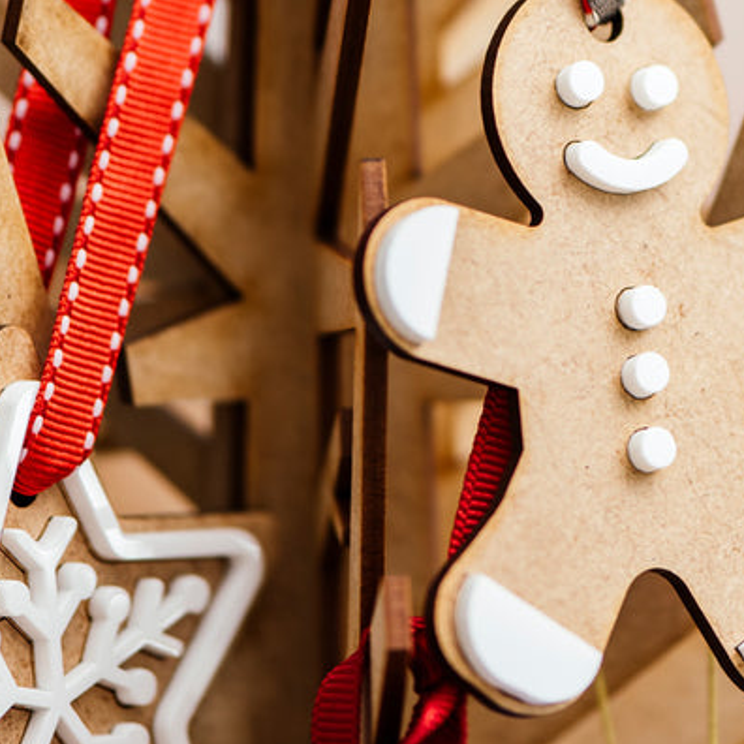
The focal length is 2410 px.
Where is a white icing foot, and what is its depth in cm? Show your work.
Location: (521, 645)
Endpoints: (457, 598), (581, 690)
Size in pixels = √((581 - 457)² + (690 - 598)²) = 154 px
True size ≈ 1.6 cm
Distance = focal length × true size / size in pixels = 2410 × 1.6 / 154 = 25.0 cm
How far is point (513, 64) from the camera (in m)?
0.258
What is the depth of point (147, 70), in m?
0.278
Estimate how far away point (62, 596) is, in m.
0.267
